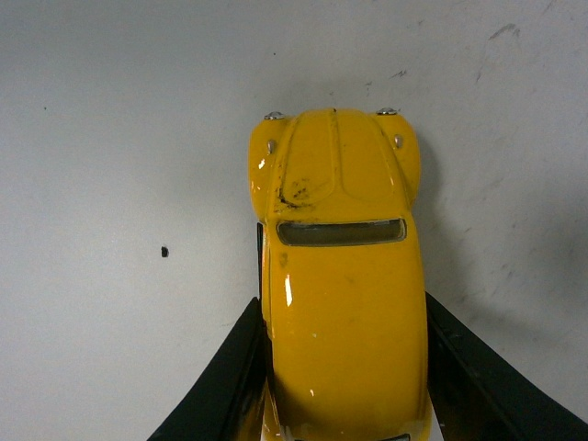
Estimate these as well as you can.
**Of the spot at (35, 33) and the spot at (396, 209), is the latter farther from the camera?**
No.

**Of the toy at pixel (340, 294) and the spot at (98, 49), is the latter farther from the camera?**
Yes.

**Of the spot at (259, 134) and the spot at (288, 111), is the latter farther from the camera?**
Yes.

